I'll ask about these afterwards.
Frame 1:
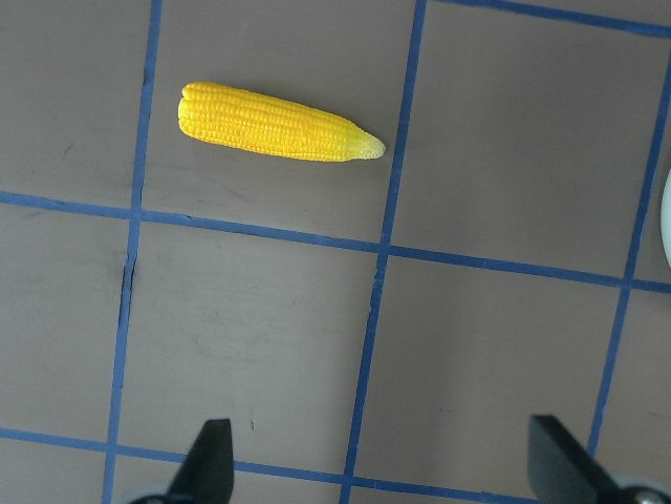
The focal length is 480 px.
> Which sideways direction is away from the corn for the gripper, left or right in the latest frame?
right
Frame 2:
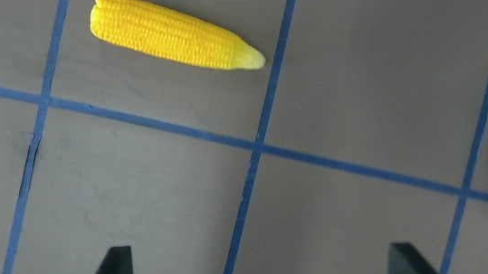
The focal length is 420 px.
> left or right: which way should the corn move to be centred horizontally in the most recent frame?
right
